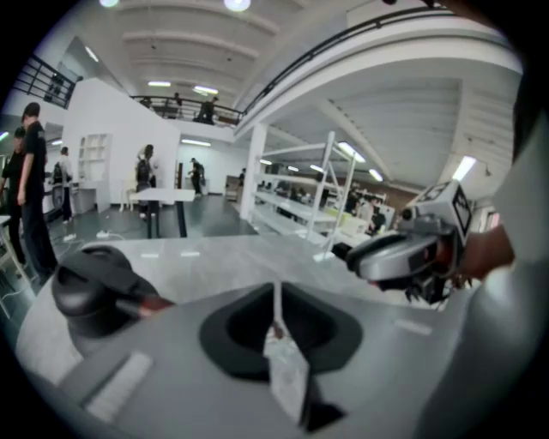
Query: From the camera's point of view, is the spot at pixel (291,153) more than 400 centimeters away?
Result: no
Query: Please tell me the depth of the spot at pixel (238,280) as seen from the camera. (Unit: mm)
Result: ~363 millimeters
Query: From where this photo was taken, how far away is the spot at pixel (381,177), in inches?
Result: ~152.8 inches
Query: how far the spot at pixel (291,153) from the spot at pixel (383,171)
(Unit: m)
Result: ~3.875 meters
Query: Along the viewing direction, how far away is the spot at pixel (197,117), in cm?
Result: ~368.6 centimeters
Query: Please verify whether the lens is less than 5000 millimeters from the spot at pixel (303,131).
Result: yes
